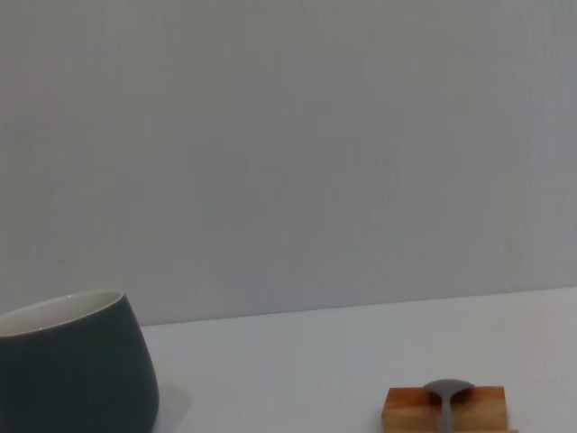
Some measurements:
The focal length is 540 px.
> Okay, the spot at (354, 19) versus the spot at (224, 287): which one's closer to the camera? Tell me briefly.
The spot at (354, 19), it seems.
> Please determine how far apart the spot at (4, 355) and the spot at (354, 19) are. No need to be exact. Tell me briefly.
Just about 35 cm.
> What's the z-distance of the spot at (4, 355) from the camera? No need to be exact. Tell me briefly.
The camera is 29 cm from the spot at (4, 355).
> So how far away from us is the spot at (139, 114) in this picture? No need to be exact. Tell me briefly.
I'd estimate 50 cm.
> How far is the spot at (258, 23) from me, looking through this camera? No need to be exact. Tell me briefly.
Close to 47 cm.
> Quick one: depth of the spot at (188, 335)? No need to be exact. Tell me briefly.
Estimated at 52 cm.
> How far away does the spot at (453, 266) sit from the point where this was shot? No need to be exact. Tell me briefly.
Roughly 49 cm from the viewpoint.
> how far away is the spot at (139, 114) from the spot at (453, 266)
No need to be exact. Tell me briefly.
Around 32 cm.
